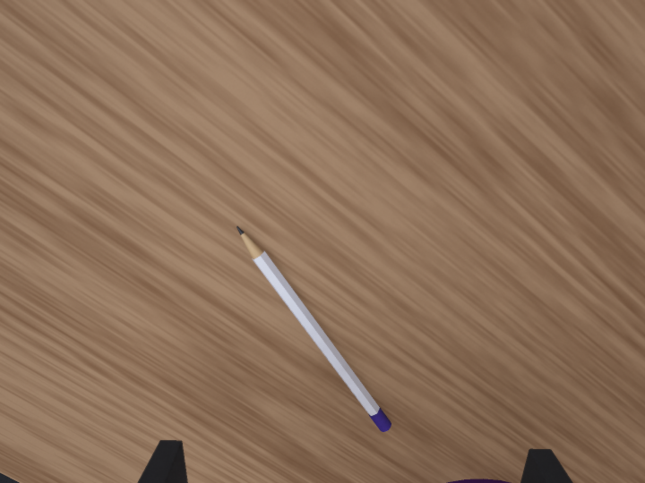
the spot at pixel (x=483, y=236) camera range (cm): 19.1
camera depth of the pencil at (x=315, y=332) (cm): 20.5
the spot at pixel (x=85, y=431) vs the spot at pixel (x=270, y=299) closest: spot at pixel (x=270, y=299)
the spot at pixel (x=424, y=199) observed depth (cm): 18.6
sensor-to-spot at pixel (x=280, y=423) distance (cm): 23.4
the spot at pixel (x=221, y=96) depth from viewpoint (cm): 17.3
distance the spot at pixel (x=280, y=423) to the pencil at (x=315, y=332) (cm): 6.5
